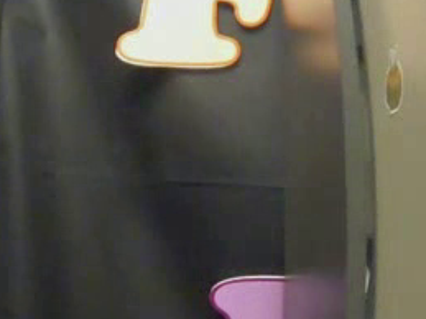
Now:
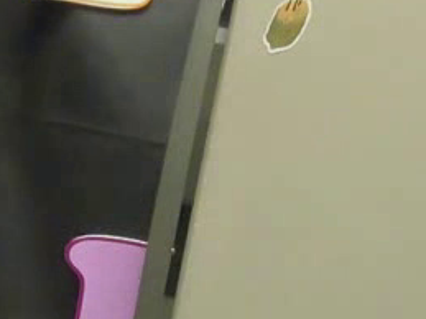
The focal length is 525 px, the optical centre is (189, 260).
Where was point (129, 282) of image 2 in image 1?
[272, 315]
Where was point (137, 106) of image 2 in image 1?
[251, 156]
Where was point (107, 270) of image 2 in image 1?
[250, 308]
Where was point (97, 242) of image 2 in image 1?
[238, 284]
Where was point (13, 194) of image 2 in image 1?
[153, 252]
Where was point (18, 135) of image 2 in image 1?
[147, 198]
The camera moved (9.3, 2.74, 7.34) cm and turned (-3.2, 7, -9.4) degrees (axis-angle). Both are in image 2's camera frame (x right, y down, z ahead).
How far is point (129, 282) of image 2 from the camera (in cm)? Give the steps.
Match in image 1: (272, 315)
Lens distortion: too large to triangulate
Depth ≈ 67.2 cm
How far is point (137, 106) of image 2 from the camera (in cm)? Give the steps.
Match in image 1: (251, 156)
Lens distortion: too large to triangulate
Depth ≈ 63.6 cm
